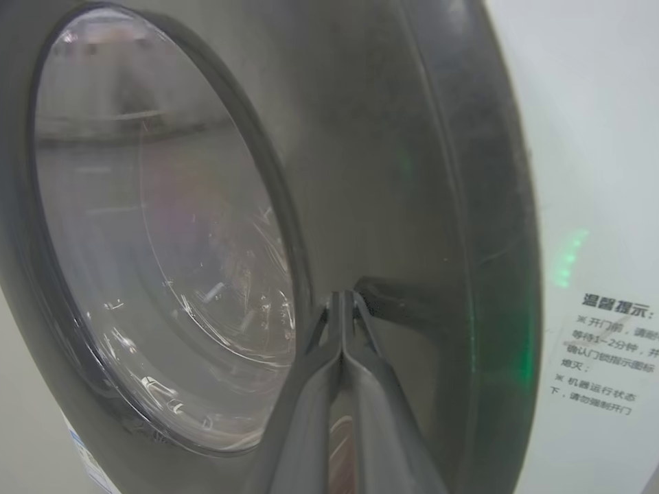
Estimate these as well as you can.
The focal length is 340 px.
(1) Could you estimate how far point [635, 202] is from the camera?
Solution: 0.088 metres
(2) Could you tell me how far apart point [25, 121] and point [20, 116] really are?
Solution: 0.004 metres
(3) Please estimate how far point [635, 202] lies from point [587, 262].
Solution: 0.020 metres
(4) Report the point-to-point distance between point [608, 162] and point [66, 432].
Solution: 0.871 metres
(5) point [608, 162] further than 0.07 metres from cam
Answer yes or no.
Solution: Yes
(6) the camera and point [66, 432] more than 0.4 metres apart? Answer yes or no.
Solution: Yes
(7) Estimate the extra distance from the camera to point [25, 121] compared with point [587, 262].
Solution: 0.121 metres
